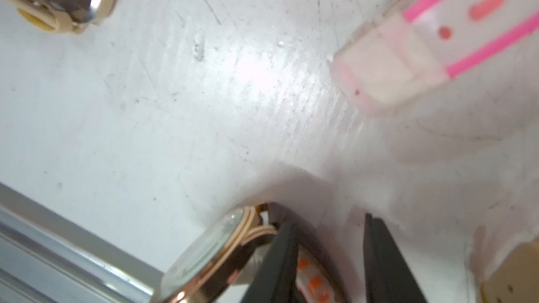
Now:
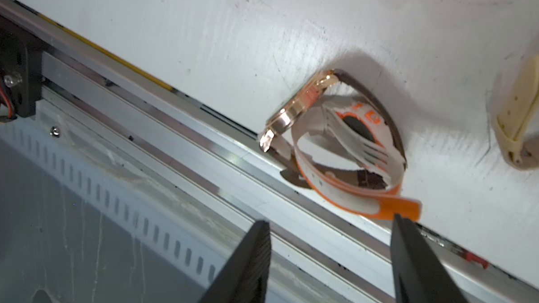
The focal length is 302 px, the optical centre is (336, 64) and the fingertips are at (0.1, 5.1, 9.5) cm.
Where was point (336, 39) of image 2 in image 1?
[265, 163]
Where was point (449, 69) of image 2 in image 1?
[417, 214]
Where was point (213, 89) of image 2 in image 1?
[96, 211]
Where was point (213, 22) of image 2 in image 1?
[90, 125]
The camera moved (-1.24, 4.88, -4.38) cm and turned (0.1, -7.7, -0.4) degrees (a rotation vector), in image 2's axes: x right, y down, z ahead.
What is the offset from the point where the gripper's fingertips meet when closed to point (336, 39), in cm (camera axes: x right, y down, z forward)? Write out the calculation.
Match in image 1: (265, 163)
Lens distortion: small
With the camera's turn undone = (265, 163) rotated by (-0.1, 7.7, 0.4) degrees = (306, 161)
Parallax in y = 161 - 39 = 122 px
Pixels from centre = 161 - 64 = 97 px
Depth = (focal length * move down - pixels from centre * move ahead) / parallax = (302 * 4.88 - 97 * (-4.38)) / 122 = (1473.76 - (-424.86)) / 122 = 1898.62 / 122 = 15.6 cm
Right of the camera = (x - centre x) * depth / focal length = (336 - 336) * 15.6 / 302 = 0.0 cm
Down from the camera = (y - centre y) * depth / focal length = (39 - 64) * 15.6 / 302 = -1.3 cm
From the fingertips = (right, down, depth) - fingertips = (0.0, -1.3, 15.6) - (0.1, 5.1, 9.5) = (-0.1, -6.4, 6.1) cm
If I closed now, would that point be between the fingertips? no
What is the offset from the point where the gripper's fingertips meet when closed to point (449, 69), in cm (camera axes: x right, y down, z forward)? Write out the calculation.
Match in image 1: (417, 214)
Lens distortion: small
With the camera's turn undone = (417, 214) rotated by (-0.1, 7.7, 0.4) degrees = (461, 222)
Parallax in y = 222 - 69 = 153 px
Pixels from centre = 222 - 64 = 158 px
Depth = (focal length * move down - pixels from centre * move ahead) / parallax = (302 * 4.88 - 158 * (-4.38)) / 153 = (1473.76 - (-692.04)) / 153 = 2165.8 / 153 = 14.2 cm
Right of the camera = (x - centre x) * depth / focal length = (449 - 336) * 14.2 / 302 = 5.3 cm
Down from the camera = (y - centre y) * depth / focal length = (69 - 64) * 14.2 / 302 = 0.2 cm
From the fingertips = (right, down, depth) - fingertips = (5.3, 0.2, 14.2) - (0.1, 5.1, 9.5) = (5.2, -4.9, 4.7) cm
If I closed now, would that point be between the fingertips? no
